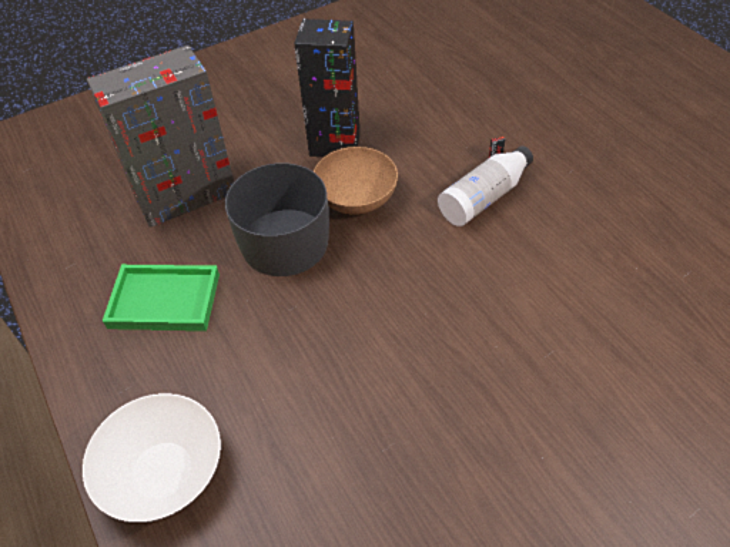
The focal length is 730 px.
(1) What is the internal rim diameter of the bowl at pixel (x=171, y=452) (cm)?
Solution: 13.8
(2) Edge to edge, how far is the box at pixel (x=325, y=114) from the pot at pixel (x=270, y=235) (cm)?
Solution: 10.8
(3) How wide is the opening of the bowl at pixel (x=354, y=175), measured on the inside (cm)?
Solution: 11.4
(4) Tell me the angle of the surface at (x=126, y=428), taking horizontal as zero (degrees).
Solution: 46
